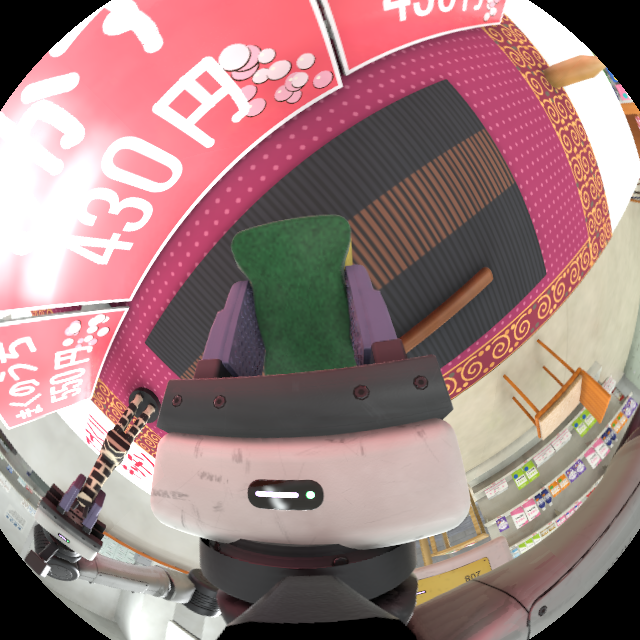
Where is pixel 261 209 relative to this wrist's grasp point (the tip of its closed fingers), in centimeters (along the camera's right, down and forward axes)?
(-3.8, -7.8, 4.0)

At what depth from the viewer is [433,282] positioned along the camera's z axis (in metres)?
0.194

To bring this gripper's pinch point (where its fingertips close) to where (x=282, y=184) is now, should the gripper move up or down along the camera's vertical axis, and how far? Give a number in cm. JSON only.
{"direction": "up", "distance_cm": 9.7}

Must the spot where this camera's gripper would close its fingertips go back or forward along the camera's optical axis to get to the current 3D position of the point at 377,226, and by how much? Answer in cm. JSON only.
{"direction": "forward", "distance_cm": 4.5}

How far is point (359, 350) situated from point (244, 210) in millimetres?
154

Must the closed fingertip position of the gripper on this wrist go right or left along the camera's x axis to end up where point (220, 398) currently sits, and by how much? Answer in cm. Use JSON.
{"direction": "left", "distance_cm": 2.1}

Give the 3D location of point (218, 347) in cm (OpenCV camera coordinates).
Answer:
(-4.1, 1.1, 8.7)

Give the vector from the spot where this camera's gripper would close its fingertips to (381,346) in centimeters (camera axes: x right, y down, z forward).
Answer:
(3.1, 2.1, -5.3)

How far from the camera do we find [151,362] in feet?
0.782

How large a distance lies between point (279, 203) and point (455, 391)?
0.961 feet

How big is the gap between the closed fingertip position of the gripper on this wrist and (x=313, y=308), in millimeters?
13

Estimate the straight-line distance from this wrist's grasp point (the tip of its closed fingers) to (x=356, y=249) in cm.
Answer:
8.2

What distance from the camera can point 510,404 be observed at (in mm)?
1261

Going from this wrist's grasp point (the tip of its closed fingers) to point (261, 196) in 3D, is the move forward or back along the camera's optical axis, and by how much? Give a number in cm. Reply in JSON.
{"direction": "forward", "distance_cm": 3.8}

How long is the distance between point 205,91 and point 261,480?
0.187 metres

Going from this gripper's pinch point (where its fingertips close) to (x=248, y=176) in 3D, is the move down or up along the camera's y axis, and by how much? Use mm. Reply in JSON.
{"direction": "up", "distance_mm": 108}

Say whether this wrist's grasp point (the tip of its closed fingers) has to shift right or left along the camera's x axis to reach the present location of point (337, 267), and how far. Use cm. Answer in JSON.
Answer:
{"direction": "right", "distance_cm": 1.9}

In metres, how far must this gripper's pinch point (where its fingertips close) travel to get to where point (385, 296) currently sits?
0.099

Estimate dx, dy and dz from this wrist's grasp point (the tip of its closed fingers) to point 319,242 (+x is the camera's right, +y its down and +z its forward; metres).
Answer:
(0.010, -0.026, -0.022)

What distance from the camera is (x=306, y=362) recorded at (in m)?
0.136
